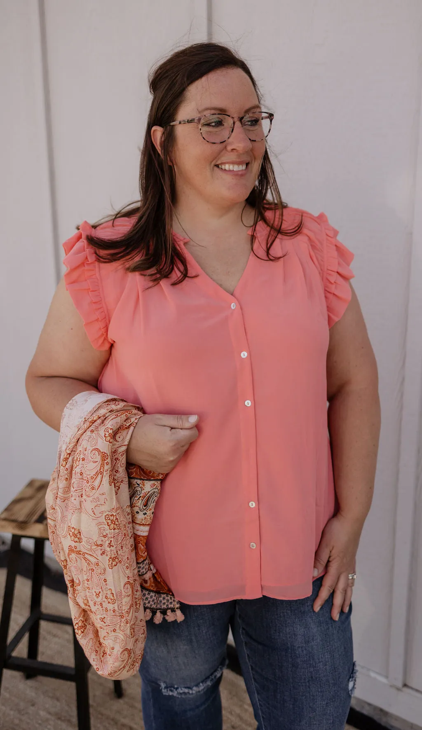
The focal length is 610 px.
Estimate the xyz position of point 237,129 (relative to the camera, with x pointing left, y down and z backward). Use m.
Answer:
(-0.05, -0.47, -1.20)

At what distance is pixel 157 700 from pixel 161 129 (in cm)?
128

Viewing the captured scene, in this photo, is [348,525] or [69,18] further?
[69,18]

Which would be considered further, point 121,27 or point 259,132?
point 121,27

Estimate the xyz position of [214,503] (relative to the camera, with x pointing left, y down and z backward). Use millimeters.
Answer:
(-8, 281, -1230)

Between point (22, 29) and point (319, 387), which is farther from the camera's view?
point (22, 29)

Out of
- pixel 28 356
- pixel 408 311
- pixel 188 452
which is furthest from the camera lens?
pixel 28 356

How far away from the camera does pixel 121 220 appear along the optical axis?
137 cm

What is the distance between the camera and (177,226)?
1.32 meters

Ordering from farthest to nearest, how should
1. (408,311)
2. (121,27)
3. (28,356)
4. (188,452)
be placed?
(28,356) → (121,27) → (408,311) → (188,452)

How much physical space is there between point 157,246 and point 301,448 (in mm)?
511

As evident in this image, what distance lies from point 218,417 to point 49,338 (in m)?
0.41

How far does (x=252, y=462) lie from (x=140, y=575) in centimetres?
34

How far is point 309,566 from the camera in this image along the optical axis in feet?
4.19

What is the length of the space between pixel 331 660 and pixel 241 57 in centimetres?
163

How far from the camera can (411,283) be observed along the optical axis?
1.64m

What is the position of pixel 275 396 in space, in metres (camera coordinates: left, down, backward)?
(-0.13, 0.06, -1.19)

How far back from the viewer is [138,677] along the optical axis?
2.28 m

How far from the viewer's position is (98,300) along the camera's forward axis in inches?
48.8

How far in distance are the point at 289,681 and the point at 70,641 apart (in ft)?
4.84

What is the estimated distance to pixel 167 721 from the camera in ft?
4.61

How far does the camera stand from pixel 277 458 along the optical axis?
1208 millimetres

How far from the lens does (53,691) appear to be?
7.32 feet
